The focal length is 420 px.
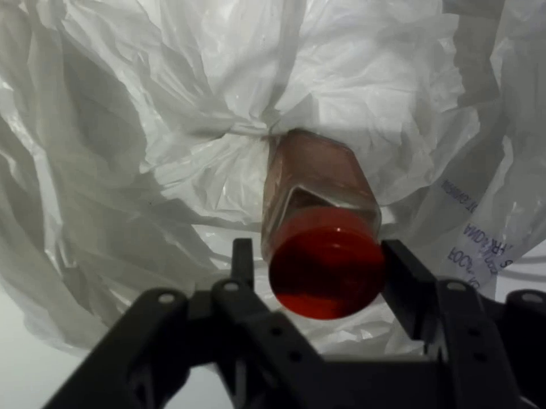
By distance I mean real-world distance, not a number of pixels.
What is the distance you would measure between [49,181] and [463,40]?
0.652ft

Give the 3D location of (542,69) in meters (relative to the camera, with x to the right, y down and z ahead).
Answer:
(0.109, -0.055, 0.178)

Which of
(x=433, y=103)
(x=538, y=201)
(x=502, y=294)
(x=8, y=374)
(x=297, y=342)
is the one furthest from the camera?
(x=8, y=374)

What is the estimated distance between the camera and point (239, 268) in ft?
0.451

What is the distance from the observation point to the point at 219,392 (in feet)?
1.249

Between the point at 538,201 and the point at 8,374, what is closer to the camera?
the point at 538,201

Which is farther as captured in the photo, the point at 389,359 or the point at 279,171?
the point at 279,171

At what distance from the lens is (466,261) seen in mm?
185

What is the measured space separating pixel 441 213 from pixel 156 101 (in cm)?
15.8

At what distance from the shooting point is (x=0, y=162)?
0.157 m

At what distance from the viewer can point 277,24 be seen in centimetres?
20.3

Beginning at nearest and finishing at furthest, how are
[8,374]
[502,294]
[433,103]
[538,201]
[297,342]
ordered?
[297,342]
[538,201]
[433,103]
[502,294]
[8,374]

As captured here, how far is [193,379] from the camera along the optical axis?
37.1 cm

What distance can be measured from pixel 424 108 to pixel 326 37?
62mm

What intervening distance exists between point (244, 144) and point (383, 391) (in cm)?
16.2

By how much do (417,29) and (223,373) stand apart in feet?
0.592

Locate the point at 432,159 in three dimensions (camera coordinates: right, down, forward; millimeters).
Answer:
(84, -24, 227)

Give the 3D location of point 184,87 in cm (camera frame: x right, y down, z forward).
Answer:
(-4.5, -5.9, 20.8)

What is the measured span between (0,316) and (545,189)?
38.6 cm

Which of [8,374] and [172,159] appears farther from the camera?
[8,374]

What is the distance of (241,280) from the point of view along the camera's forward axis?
128 mm

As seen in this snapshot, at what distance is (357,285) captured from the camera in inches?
6.21

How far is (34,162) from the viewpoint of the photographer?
16.5cm
